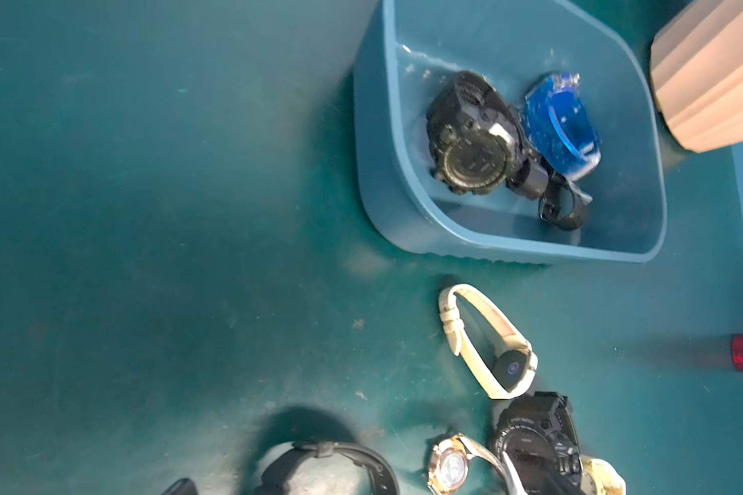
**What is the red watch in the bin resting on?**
The brightly coloured watch in the bin is blue, not red, and it rests on the bin's bottom beside black watches.

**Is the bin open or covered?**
Open

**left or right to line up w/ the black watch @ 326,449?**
Left

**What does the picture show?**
Several watches lie on a green surface beside a blue bin holding more watches, with a pale ridged object at the upper right.

